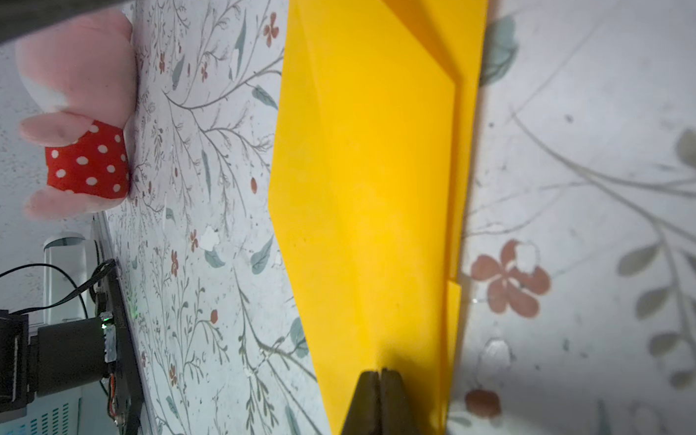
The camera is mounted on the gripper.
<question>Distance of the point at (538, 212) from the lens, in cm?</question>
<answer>6.8 cm</answer>
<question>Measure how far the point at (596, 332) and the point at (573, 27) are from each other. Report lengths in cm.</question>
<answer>5.7 cm</answer>
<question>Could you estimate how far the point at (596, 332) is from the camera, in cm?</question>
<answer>6.0 cm</answer>
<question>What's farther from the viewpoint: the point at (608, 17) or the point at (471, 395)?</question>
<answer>the point at (471, 395)</answer>
